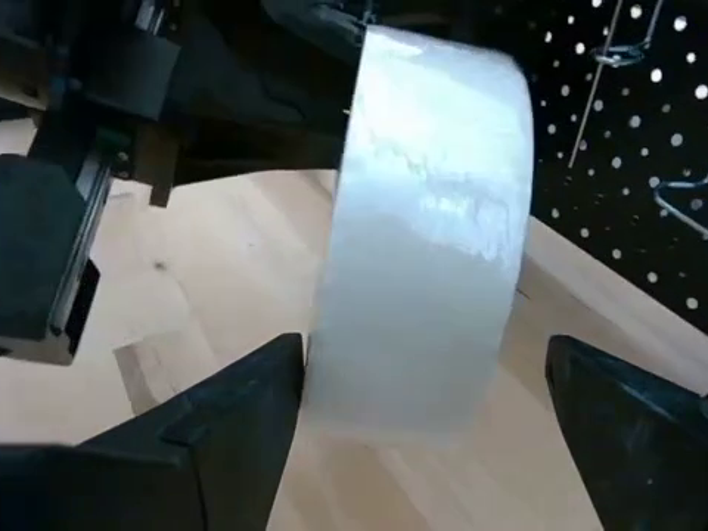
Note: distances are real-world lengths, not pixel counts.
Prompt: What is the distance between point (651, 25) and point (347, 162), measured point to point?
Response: Best guess: 24.2cm.

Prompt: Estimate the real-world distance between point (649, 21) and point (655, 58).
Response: 1.9cm or so.

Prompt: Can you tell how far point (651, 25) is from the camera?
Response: It's 24.0cm away.

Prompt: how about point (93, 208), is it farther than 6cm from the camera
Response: Yep.

